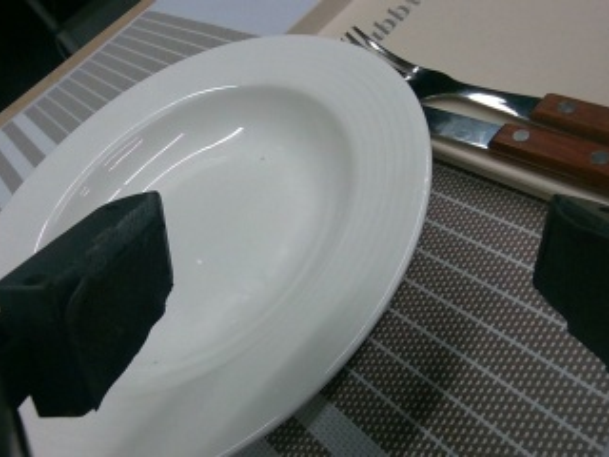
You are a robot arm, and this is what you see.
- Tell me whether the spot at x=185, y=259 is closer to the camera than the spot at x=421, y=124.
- Nope.
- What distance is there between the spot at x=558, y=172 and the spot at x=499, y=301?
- Around 0.051 metres, point to point.
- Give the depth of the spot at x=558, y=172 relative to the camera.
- That's 0.139 metres.
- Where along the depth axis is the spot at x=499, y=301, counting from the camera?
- About 0.130 metres from the camera.
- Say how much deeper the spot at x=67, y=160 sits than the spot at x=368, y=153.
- I'd say 0.073 metres.
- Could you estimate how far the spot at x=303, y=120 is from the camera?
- The camera is 0.190 metres from the spot at x=303, y=120.
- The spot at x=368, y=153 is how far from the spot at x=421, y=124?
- Estimated: 0.021 metres.
